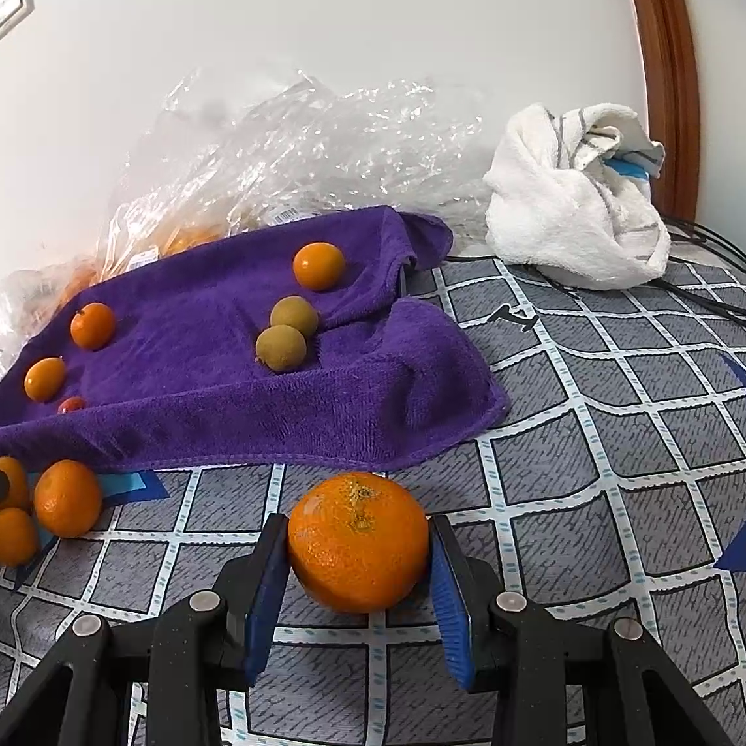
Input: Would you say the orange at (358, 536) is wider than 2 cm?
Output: Yes.
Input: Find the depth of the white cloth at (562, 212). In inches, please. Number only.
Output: 7.3
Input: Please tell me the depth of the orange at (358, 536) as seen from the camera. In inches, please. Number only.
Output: 3.9
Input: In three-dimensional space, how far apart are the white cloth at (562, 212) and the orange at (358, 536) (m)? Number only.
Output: 0.208
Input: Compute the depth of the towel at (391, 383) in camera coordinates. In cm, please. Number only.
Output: 14.1
